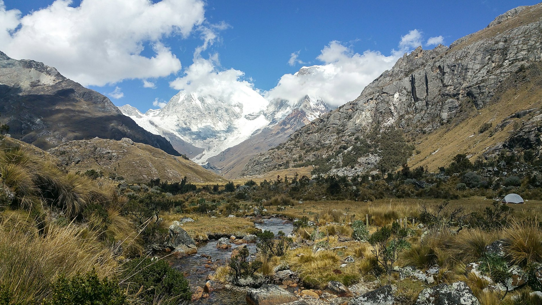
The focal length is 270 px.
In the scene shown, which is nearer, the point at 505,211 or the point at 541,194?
the point at 505,211

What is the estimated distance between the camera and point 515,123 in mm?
48193

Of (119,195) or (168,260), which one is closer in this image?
(168,260)

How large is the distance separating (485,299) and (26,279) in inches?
257

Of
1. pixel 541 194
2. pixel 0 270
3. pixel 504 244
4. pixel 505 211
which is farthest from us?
pixel 541 194

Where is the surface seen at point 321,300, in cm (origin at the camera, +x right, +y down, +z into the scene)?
(119, 354, 654)

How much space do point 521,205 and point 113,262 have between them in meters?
23.1

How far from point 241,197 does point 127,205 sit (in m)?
33.1

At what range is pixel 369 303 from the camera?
571 cm

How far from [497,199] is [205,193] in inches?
1519

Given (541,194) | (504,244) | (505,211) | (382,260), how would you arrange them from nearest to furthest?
(504,244)
(382,260)
(505,211)
(541,194)

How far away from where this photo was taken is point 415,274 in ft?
21.7

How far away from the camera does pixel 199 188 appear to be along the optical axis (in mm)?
62066

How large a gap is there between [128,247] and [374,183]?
125 feet

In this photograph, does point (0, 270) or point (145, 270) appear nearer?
point (0, 270)

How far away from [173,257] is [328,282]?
6.93 m

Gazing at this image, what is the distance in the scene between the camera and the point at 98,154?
79.3 metres

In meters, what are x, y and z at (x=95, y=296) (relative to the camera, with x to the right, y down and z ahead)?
(-1.77, 1.45, 2.74)

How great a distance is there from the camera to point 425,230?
10911 millimetres

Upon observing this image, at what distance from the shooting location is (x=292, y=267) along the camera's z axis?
942 cm

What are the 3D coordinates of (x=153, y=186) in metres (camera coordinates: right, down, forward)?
(-21.54, 6.31, 49.83)

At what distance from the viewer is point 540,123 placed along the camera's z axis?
132 ft

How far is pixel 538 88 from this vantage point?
64569mm
